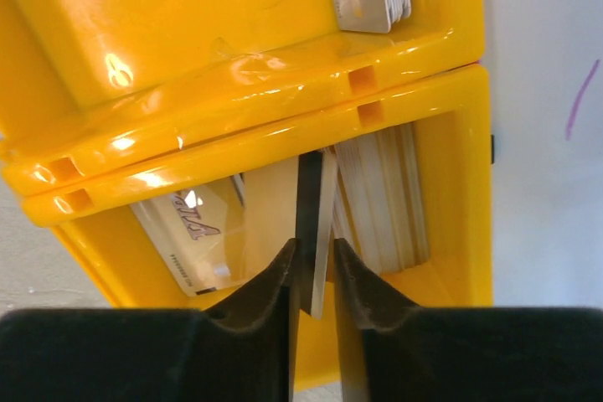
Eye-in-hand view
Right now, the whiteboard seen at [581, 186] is 10.7 cm from the gripper tips.
